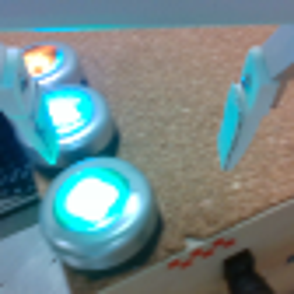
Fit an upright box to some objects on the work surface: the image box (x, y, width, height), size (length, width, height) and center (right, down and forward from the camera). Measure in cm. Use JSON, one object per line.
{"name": "silver round push light", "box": [42, 158, 116, 112], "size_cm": [6.4, 6.2, 4.1], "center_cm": [-2.7, 4.3, 22.6]}

